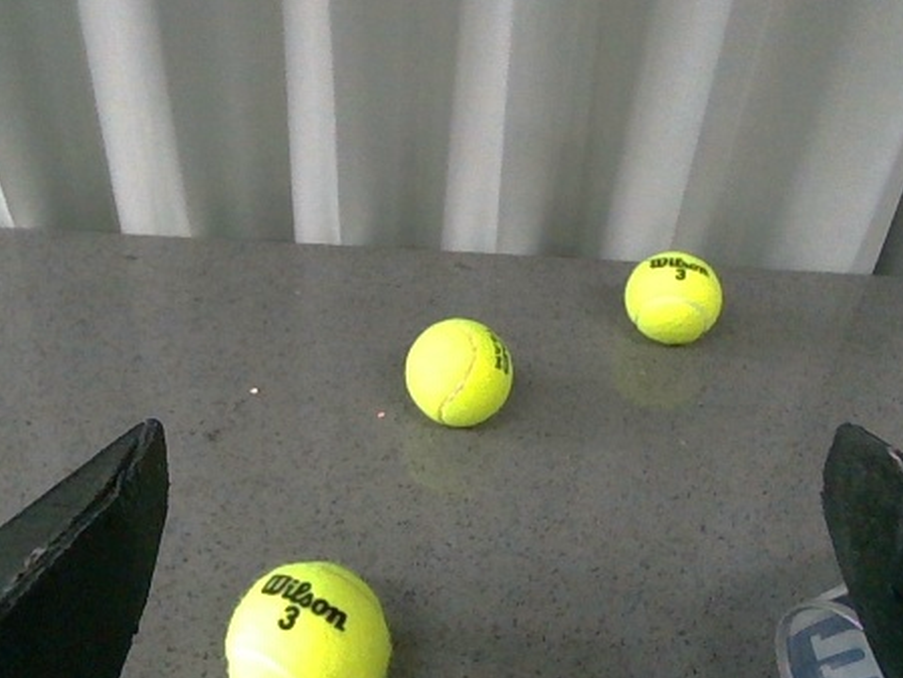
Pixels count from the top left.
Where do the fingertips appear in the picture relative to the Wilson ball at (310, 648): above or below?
Above.

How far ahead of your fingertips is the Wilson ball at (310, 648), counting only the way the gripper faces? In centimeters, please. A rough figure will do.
12 centimetres.

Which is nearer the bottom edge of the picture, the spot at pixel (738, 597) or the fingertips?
The spot at pixel (738, 597).

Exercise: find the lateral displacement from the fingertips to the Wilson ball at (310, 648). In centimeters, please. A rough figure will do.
Left: 5 centimetres.

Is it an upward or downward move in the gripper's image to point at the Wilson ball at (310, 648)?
Down.

